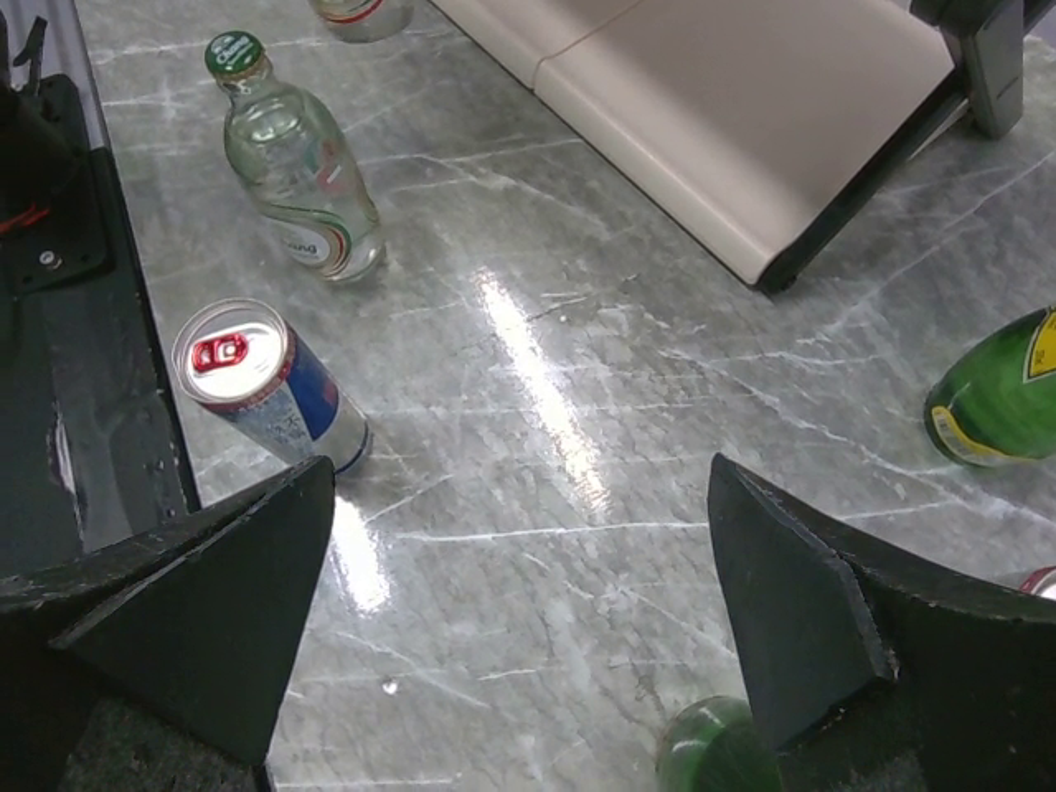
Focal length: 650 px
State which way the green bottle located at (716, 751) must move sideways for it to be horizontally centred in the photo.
left
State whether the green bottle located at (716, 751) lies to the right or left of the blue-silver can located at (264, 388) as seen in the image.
right
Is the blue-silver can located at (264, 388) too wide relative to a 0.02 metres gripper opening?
yes
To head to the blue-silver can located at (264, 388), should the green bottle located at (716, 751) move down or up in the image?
up
